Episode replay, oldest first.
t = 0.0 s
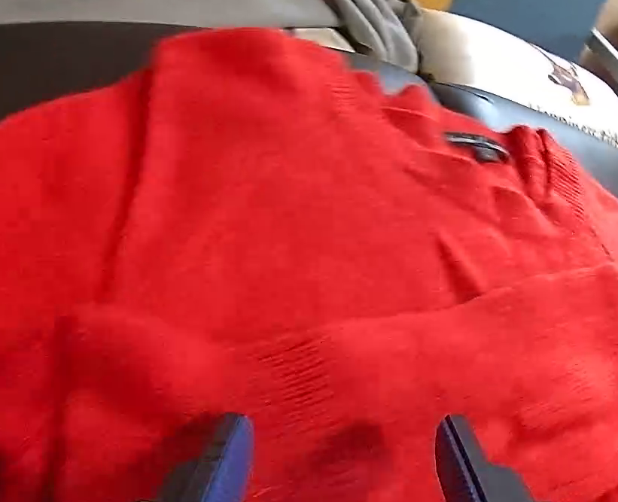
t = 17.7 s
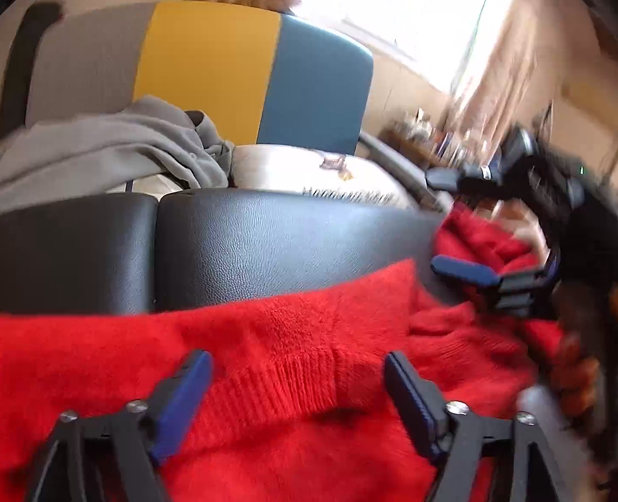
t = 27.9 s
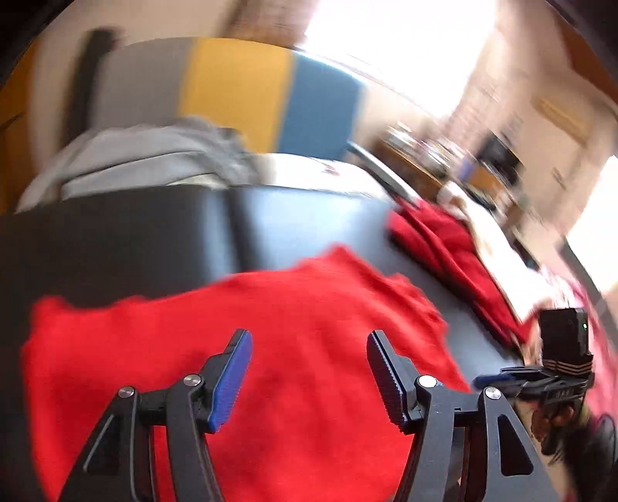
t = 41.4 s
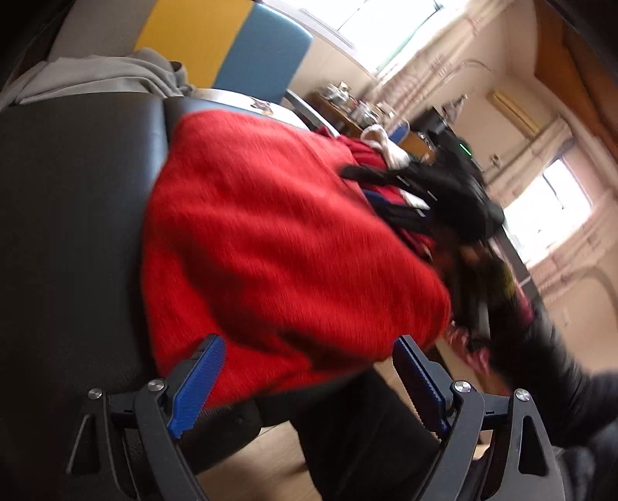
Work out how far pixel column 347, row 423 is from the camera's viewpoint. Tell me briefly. Around 24.5cm.
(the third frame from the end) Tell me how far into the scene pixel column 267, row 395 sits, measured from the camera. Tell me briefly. It's about 10.9cm away.
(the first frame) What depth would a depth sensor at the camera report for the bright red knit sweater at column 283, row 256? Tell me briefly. That's 17.7cm.
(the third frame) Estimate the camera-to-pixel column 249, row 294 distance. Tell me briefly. It's 22.7cm away.
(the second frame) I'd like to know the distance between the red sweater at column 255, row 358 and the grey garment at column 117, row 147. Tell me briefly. Roughly 51.2cm in a straight line.
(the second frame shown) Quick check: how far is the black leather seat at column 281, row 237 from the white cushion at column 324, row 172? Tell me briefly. Roughly 41.4cm in a straight line.
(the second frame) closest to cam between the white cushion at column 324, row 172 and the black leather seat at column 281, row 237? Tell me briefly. Pretty sure it's the black leather seat.
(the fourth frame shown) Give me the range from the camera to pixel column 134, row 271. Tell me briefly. The camera is 14.5cm from pixel column 134, row 271.
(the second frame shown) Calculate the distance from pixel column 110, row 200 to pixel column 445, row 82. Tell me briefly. About 167.3cm apart.
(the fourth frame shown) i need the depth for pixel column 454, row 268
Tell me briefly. Looks like 21.4cm.
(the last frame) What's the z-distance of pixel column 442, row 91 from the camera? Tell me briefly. Close to 149.2cm.
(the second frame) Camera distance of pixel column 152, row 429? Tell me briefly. I'd say 5.6cm.
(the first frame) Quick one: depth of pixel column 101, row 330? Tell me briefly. I'd estimate 13.1cm.
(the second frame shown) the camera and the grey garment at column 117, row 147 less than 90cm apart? yes
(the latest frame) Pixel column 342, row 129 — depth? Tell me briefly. Somewhere near 124.0cm.
